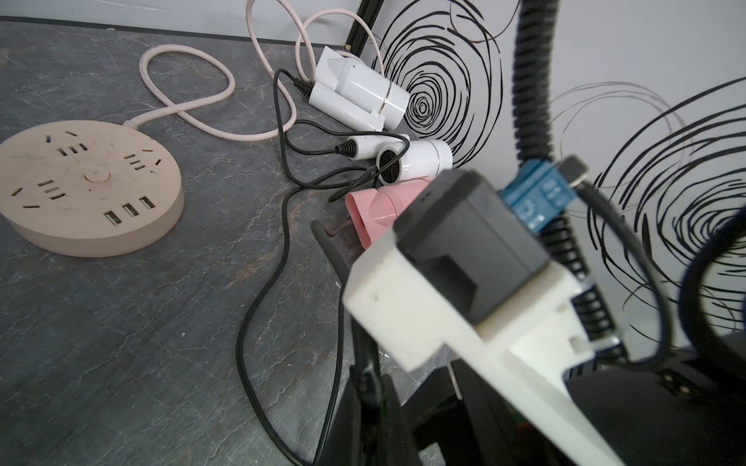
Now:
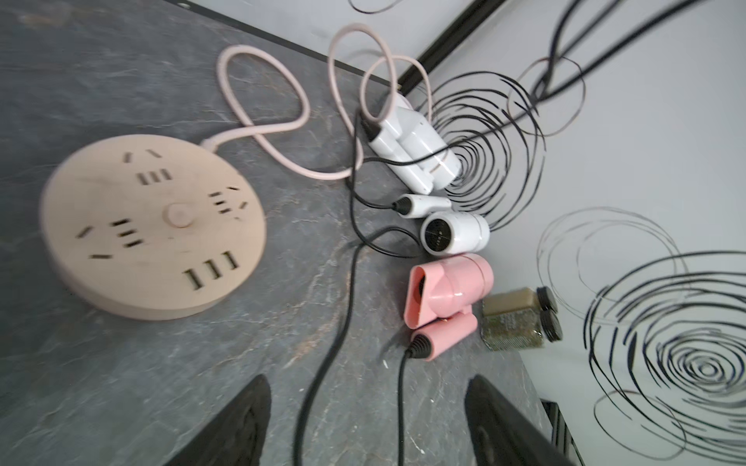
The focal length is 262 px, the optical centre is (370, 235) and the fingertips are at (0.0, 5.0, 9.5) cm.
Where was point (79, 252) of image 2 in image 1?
[14, 205]
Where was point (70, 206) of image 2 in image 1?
[4, 175]
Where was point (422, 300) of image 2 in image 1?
[364, 223]
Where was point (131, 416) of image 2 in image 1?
[84, 322]
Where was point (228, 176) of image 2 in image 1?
[142, 142]
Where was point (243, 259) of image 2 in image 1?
[159, 201]
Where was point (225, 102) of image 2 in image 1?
[150, 93]
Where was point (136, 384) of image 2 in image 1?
[86, 301]
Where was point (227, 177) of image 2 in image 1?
[141, 143]
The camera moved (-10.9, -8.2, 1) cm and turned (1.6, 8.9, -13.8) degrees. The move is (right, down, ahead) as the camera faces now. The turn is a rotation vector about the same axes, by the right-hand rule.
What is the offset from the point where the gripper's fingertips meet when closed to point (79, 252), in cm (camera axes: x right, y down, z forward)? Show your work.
Same point in image 1: (14, 205)
Lens distortion: small
Corrected for the turn = (14, 205) rotated by (-1.6, -8.9, 13.8) degrees = (-106, 93)
Parallax in x = -106 - 79 = -185 px
Pixels from centre = -106 - 370 = -476 px
Depth = (focal length × move right - pixels from centre × move ahead) / parallax = (262 × (-10.9) - (-476) × 1) / (-185) = (-2855.8 - (-476)) / (-185) = -2379.8 / (-185) = 12.9 cm
Right of the camera = (x - centre x) × depth / focal length = (79 - 370) × 12.9 / 262 = -14.3 cm
Down from the camera = (y - centre y) × depth / focal length = (252 - 235) × 12.9 / 262 = 0.8 cm
From the fingertips = (right, down, depth) - fingertips = (-14.3, 0.8, 12.9) - (0.0, 5.0, 9.5) = (-14.3, -4.2, 3.4) cm
Would closing now pinch that exact spot? no
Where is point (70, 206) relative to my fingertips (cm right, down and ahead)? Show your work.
Same point in image 1: (4, 175)
Lens distortion: small
Corrected for the turn = (4, 175) rotated by (-1.6, -8.9, 13.8) degrees = (-109, 53)
Parallax in x = -109 - 70 = -179 px
Pixels from centre = -109 - 370 = -479 px
Depth = (focal length × move right - pixels from centre × move ahead) / parallax = (262 × (-10.9) - (-479) × 1) / (-179) = (-2855.8 - (-479)) / (-179) = -2376.8 / (-179) = 13.3 cm
Right of the camera = (x - centre x) × depth / focal length = (70 - 370) × 13.3 / 262 = -15.2 cm
Down from the camera = (y - centre y) × depth / focal length = (206 - 235) × 13.3 / 262 = -1.5 cm
From the fingertips = (right, down, depth) - fingertips = (-15.2, -1.5, 13.3) - (0.0, 5.0, 9.5) = (-15.2, -6.5, 3.8) cm
Would closing now pinch that exact spot? no
